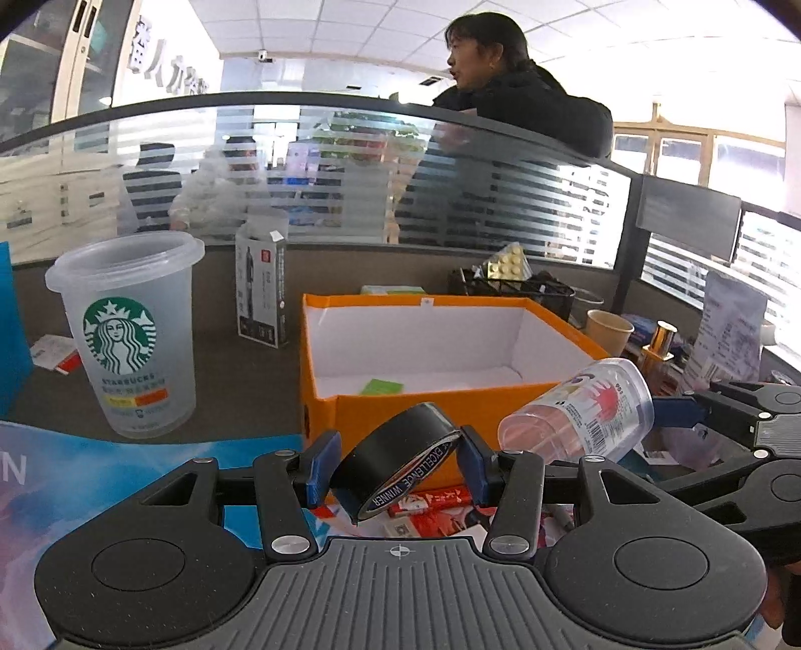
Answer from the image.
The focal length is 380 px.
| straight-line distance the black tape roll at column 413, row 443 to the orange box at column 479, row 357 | 387 millimetres |
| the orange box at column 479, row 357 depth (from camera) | 487 millimetres |
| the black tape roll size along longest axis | 46 millimetres |
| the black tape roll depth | 113 millimetres |
